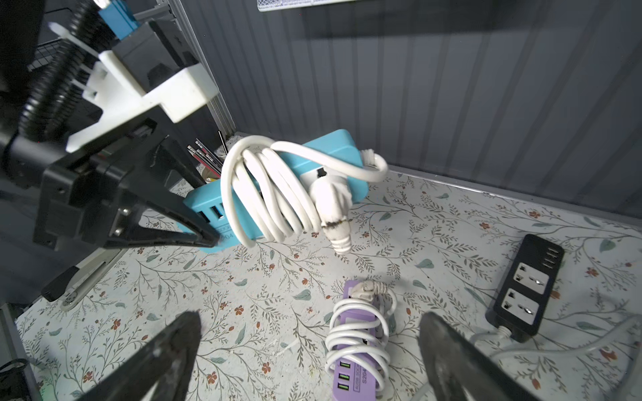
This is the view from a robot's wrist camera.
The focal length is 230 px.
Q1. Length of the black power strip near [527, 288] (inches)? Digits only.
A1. 6.3

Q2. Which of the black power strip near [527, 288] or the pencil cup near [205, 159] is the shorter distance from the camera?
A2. black power strip

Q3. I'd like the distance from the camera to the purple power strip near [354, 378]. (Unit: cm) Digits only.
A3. 26.5

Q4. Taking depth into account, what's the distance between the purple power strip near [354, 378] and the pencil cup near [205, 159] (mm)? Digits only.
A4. 489

